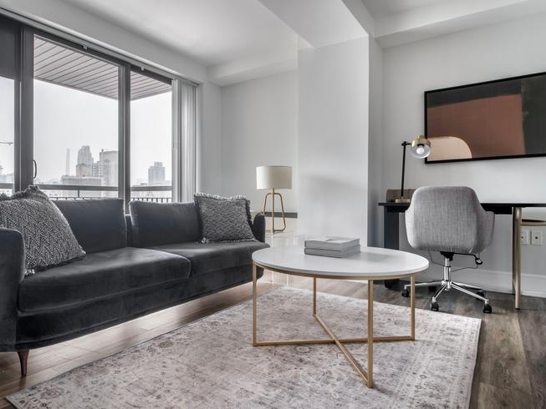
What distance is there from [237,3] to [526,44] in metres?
2.56

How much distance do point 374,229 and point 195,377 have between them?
2586mm

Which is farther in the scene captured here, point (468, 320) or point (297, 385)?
point (468, 320)

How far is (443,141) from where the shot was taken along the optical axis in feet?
11.2

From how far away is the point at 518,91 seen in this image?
3.09 m

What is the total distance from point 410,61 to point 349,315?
2705 millimetres

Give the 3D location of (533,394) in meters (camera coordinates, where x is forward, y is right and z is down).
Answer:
(1.42, 1.03, 0.75)

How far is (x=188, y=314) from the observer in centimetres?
233

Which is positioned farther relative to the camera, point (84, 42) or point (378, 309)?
point (84, 42)

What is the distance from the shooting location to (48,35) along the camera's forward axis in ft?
10.2

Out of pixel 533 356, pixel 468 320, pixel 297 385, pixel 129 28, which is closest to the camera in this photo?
pixel 297 385

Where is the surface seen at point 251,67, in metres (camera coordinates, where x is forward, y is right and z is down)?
(4.35, -0.28, -1.72)

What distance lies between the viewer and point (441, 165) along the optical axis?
3.44m

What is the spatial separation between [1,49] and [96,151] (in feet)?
3.82

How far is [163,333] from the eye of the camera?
6.49ft

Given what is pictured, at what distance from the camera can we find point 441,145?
3.41m

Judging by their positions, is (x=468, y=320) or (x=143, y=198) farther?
(x=143, y=198)

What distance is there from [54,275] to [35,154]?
2.00m

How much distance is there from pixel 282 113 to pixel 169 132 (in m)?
1.48

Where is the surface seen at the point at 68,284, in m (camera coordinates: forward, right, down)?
(1.58, -0.95, 0.37)

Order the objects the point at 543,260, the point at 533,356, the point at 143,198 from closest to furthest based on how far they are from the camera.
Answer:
the point at 533,356
the point at 543,260
the point at 143,198

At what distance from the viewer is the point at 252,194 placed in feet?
15.4

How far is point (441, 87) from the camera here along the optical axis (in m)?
3.46
